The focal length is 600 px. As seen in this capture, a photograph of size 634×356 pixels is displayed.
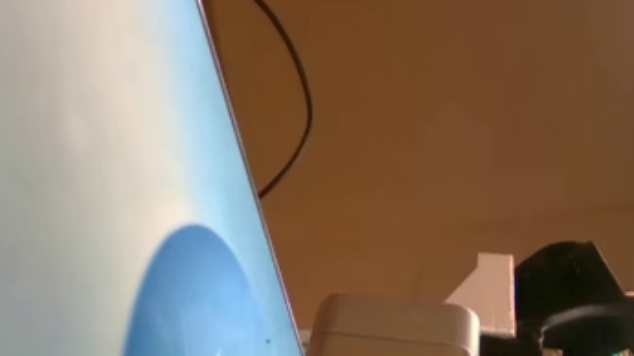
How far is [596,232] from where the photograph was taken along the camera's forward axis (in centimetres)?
77.9

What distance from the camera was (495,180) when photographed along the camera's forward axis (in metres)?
0.755

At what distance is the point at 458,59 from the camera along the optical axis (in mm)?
705

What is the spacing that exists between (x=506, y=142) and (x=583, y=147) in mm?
100

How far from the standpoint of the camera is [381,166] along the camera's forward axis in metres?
0.755

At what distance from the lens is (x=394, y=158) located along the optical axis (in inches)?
29.58

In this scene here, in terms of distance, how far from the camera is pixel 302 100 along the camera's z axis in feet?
2.421

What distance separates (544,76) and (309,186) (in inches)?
12.50

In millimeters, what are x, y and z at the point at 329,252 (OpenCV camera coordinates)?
(18, 101, 805)

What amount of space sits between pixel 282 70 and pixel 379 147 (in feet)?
0.489

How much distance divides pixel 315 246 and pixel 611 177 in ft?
1.310

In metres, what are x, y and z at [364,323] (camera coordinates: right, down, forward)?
(0.011, 0.034, 0.138)

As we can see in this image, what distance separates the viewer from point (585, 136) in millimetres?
730

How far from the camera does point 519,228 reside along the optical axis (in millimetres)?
781

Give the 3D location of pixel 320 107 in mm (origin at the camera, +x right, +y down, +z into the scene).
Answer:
(6, -84, 735)

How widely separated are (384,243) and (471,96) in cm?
22.3

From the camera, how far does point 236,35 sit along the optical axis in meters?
0.717

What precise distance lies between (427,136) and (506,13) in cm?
16.7
